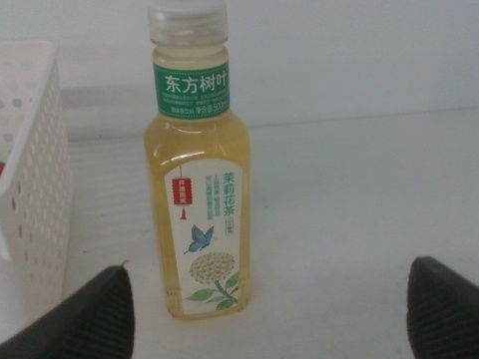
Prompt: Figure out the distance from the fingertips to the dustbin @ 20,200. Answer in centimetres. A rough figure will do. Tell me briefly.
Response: Approximately 16 centimeters.

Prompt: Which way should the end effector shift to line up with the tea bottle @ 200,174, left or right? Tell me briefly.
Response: Easy: left.

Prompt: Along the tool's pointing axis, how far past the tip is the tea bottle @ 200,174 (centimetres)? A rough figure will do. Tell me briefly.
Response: Roughly 13 centimeters.

